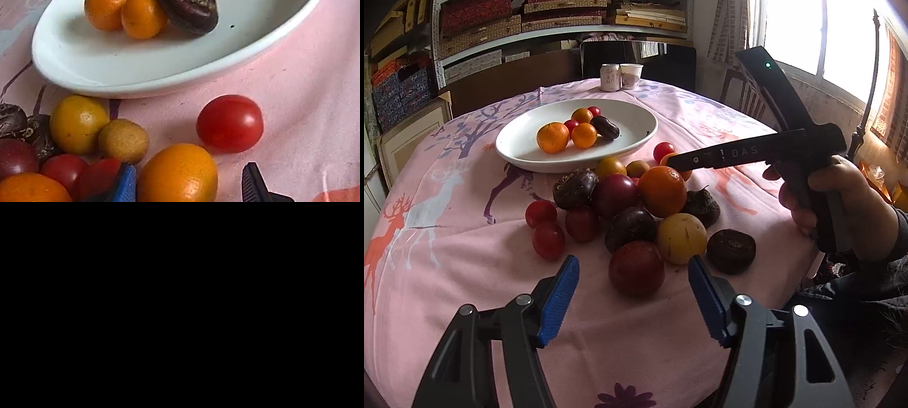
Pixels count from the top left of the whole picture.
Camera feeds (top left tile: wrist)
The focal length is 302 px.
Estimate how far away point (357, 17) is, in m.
0.189
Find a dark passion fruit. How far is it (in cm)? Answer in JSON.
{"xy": [188, 5], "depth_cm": 19.4}
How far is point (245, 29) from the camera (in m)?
0.204
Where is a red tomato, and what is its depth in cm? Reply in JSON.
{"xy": [230, 122], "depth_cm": 14.0}
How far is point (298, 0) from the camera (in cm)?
18.5
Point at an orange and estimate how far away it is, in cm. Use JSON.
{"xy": [177, 192], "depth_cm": 11.3}
